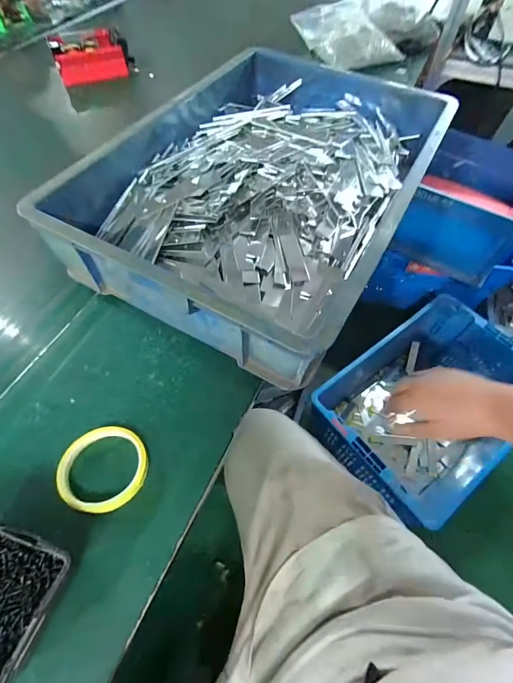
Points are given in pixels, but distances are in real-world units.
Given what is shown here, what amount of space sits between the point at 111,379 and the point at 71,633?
10.04 inches

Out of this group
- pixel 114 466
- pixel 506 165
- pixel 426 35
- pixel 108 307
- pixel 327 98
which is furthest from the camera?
pixel 506 165

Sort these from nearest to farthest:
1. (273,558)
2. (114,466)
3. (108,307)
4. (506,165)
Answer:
(114,466) < (273,558) < (108,307) < (506,165)

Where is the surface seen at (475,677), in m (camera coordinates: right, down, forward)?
(0.139, 0.213, 0.216)

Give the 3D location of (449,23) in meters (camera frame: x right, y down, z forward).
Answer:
(0.568, -0.936, 1.005)

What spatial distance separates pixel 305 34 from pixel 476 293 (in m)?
1.075

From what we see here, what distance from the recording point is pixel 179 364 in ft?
1.492

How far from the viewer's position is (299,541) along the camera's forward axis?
0.444 metres

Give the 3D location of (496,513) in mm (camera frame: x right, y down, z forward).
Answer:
(477, 342, 679)

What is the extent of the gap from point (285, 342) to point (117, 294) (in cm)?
28.7

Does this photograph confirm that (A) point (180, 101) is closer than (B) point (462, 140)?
Yes

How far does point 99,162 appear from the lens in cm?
48.7

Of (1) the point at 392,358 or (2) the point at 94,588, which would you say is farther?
(1) the point at 392,358

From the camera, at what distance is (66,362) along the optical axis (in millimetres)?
450

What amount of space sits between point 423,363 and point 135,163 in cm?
115.9

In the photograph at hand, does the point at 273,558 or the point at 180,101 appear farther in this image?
the point at 180,101

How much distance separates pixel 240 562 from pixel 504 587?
0.521m

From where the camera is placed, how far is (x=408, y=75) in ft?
3.356

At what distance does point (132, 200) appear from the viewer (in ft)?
1.750

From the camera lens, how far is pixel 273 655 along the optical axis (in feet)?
1.188

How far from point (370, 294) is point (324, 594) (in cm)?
100.5

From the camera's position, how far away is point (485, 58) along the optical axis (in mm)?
1011

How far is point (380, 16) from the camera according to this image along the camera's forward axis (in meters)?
1.019
